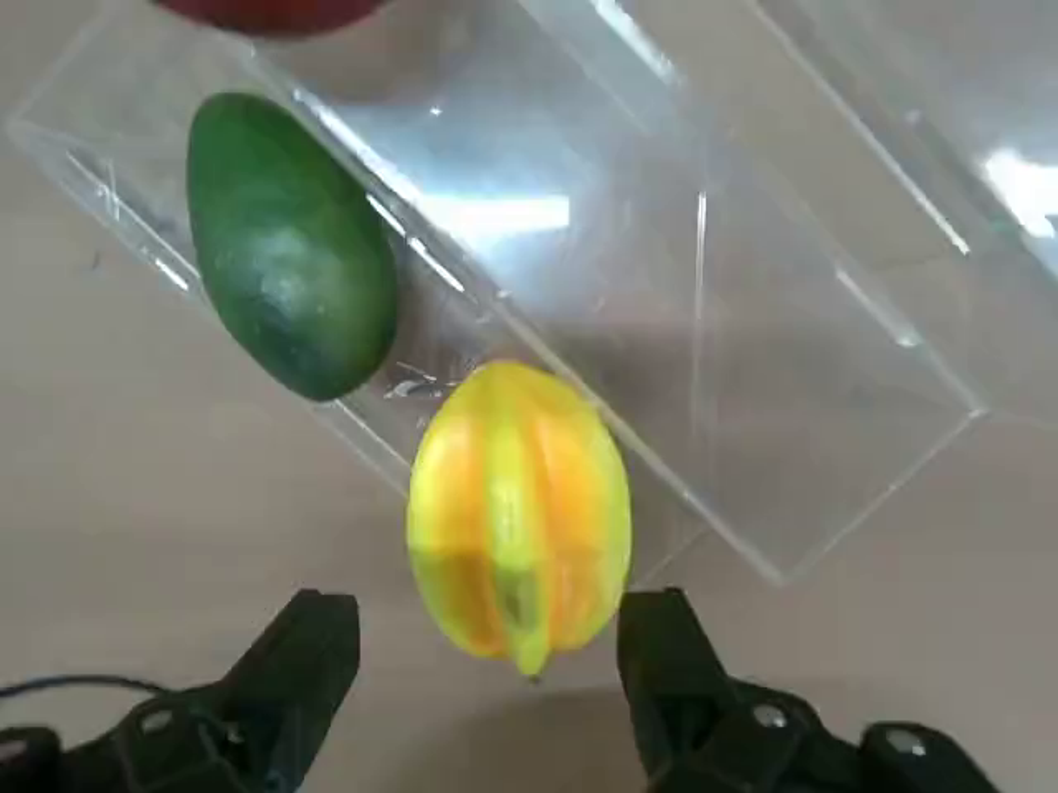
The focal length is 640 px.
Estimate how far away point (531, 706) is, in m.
0.302
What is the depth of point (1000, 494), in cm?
28.3
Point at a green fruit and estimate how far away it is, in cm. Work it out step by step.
Pixel: (295, 256)
Opposite edges: (208, 101), (362, 382)
Size in pixels = √((362 - 208)² + (382 - 101)²) = 320 px
Actual size ≈ 9.5 cm
Depth = focal length · actual size / size in pixels = 640 · 9.5 / 320 = 19.0 cm
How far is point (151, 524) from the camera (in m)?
0.282
